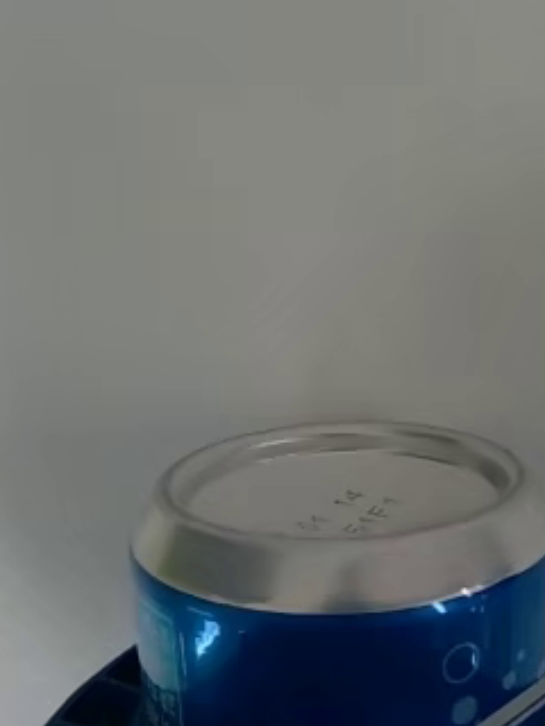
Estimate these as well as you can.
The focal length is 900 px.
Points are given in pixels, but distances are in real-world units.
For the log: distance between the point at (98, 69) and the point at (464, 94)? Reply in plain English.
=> Measured in 3D, the distance from the point at (98, 69) to the point at (464, 94) is 5.4 centimeters.
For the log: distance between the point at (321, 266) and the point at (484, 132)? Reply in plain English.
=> Measured in 3D, the distance from the point at (321, 266) to the point at (484, 132) is 3.0 centimeters.
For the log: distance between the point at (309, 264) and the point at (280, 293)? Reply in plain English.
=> Measured in 3D, the distance from the point at (309, 264) to the point at (280, 293) is 0.6 centimeters.
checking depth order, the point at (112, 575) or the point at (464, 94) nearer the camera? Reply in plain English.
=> Comparing the point at (112, 575) with the point at (464, 94), the nearer to the camera is the point at (464, 94).
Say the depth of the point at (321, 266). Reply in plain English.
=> The point at (321, 266) has a depth from the camera of 13.4 centimeters.
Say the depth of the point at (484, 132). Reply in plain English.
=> The range from the camera to the point at (484, 132) is 12.5 centimeters.
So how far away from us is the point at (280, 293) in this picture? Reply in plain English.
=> Relative to the camera, the point at (280, 293) sits at a depth of 13.6 centimeters.
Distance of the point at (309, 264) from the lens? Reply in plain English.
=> The distance from the camera to the point at (309, 264) is 13.4 centimeters.
